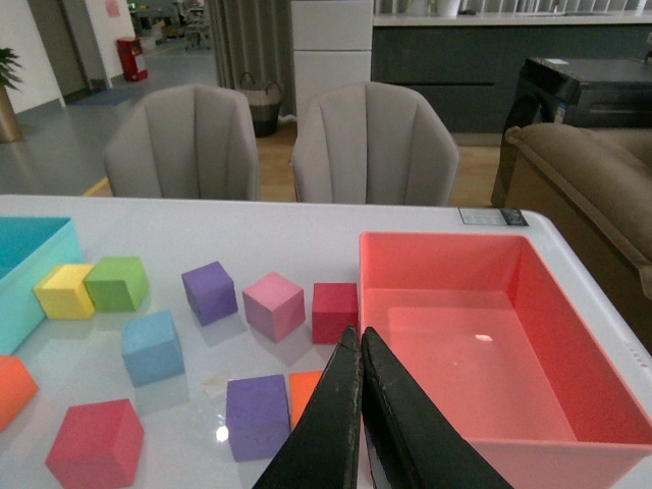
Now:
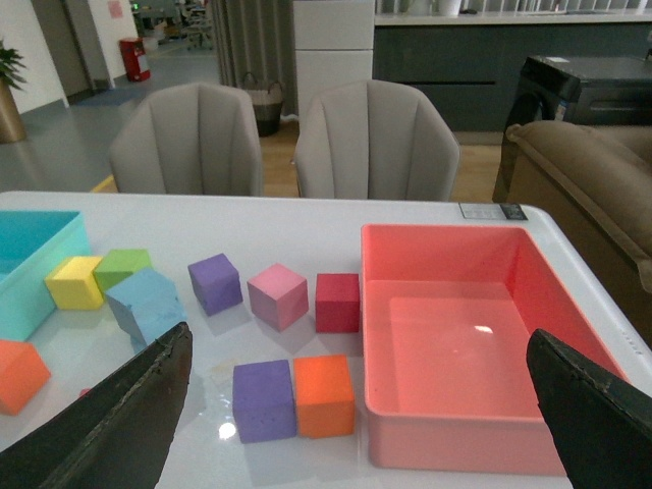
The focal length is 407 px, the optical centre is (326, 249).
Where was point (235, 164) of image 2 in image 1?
[232, 167]
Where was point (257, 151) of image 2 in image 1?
[253, 153]
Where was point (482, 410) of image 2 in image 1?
[483, 426]
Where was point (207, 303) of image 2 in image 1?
[201, 312]
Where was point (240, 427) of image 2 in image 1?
[234, 446]
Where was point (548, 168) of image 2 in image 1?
[548, 171]
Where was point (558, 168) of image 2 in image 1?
[558, 171]
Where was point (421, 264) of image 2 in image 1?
[420, 272]
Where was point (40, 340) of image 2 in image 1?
[28, 352]
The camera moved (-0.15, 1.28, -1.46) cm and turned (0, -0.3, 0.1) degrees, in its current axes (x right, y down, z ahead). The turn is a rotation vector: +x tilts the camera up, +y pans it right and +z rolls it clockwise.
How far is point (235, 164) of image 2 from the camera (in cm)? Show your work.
Same point in image 1: (232, 167)
Lens distortion: small
Corrected for the turn = (232, 167) rotated by (0, 0.3, -0.1) degrees = (234, 167)
Disparity in y = 167 - 164 = 3 px, too small to triangulate
Depth by eye ~ 115.4 cm
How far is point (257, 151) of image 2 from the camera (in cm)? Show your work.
Same point in image 1: (253, 153)
Lens distortion: small
Corrected for the turn = (253, 153) rotated by (0, 0.3, -0.1) degrees = (255, 153)
Disparity in x = 255 - 257 = -2 px, too small to triangulate
Depth by eye ~ 113.2 cm
